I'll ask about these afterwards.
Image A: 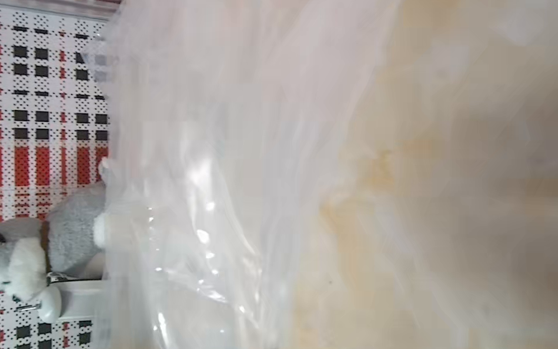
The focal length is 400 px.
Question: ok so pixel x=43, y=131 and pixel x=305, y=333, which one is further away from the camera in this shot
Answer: pixel x=43, y=131

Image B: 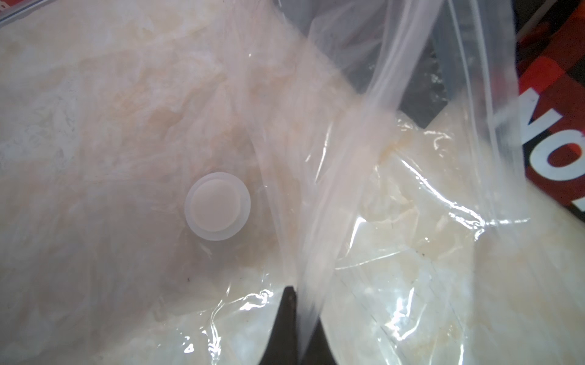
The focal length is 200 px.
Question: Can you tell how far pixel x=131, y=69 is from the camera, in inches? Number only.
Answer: 8.5

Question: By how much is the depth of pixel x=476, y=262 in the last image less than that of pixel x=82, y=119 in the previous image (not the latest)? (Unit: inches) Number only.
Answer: 23.0

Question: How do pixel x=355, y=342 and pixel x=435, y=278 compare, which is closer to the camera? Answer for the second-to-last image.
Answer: pixel x=435, y=278

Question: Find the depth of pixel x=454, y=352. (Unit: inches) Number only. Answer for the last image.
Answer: 6.2

